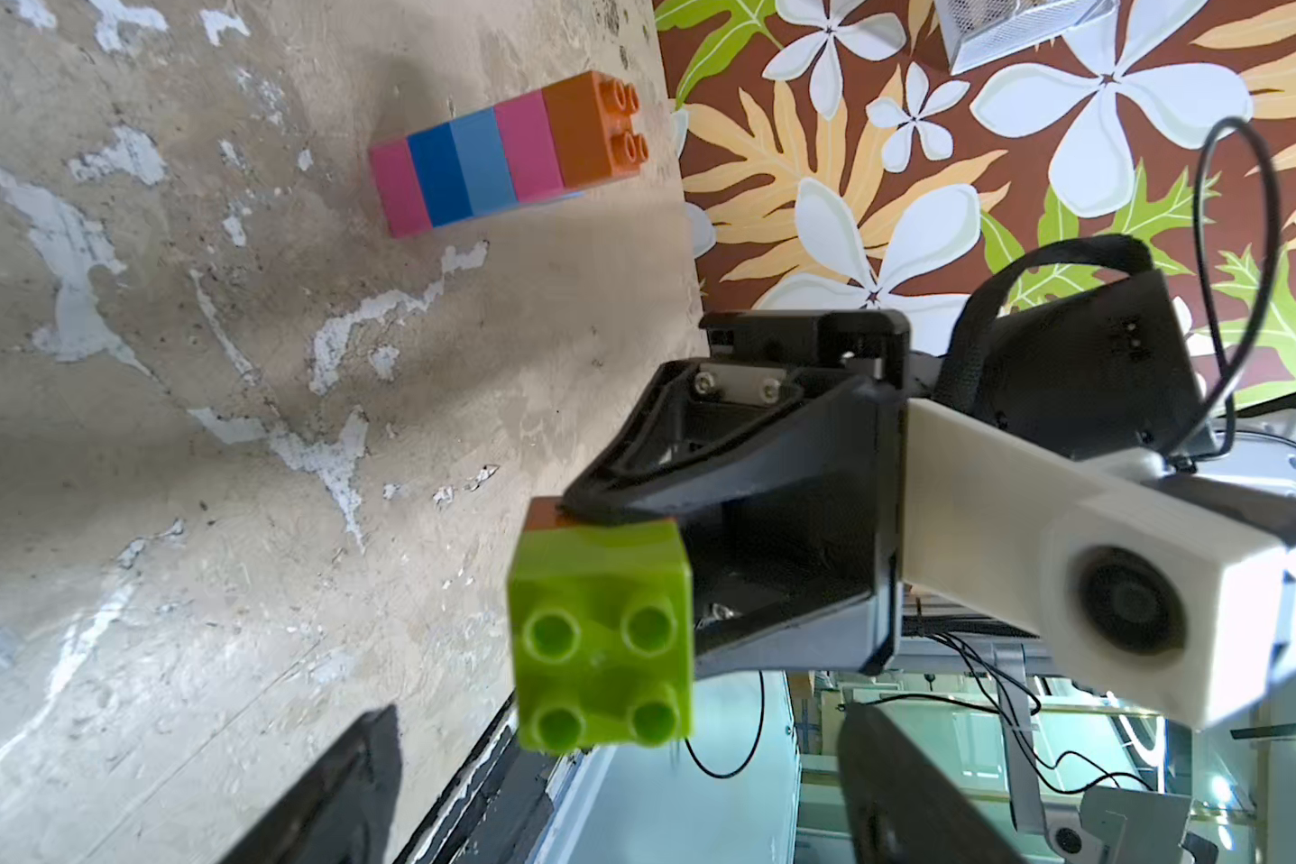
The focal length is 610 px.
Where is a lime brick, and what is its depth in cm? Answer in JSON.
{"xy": [602, 633], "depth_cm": 10.3}
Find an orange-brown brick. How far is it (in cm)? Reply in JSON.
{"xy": [590, 104], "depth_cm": 19.9}
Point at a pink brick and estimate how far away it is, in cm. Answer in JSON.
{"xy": [523, 123], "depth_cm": 20.9}
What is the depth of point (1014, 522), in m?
0.142
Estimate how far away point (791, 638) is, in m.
0.150
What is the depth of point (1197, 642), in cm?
10.8
